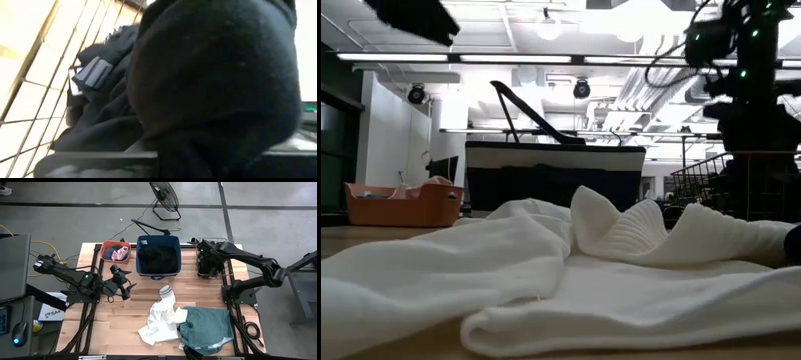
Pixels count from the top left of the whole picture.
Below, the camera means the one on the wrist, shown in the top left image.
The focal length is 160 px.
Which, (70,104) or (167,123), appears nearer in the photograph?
(167,123)

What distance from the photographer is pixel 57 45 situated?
221 mm

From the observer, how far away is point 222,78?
0.069 m

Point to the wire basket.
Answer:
[44,99]

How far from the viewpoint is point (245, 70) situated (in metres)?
0.065

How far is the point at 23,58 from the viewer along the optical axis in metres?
0.205

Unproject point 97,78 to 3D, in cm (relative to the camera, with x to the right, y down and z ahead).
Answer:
(-6.8, -1.2, 17.0)

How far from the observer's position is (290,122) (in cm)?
6.2

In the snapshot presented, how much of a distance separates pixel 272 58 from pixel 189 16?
39 millimetres

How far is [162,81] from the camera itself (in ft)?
0.260

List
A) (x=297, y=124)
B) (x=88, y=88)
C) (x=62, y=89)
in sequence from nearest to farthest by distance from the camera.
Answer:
1. (x=297, y=124)
2. (x=88, y=88)
3. (x=62, y=89)

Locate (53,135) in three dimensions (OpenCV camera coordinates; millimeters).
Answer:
(-143, 61, 211)

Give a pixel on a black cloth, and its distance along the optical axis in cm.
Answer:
(217, 84), 6.9 cm

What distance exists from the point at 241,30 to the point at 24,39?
25.8 centimetres

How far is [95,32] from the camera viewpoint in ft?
0.791

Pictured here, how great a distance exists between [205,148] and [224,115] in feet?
0.052

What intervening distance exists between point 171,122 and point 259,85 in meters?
0.039

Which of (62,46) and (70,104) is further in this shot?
(62,46)

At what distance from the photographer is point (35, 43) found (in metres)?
0.211
